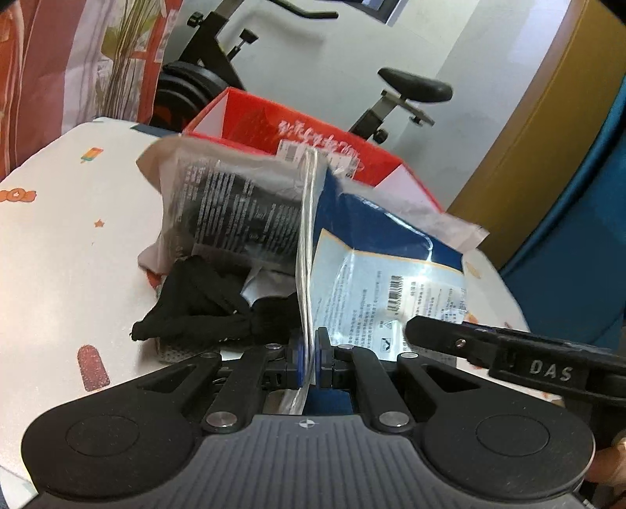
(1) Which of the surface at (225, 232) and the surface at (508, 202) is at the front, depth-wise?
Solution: The surface at (225, 232)
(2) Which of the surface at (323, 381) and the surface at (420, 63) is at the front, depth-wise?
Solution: The surface at (323, 381)
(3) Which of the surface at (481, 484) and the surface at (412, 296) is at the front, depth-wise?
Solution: The surface at (481, 484)
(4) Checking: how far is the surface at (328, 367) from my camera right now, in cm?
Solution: Approximately 9.9 cm
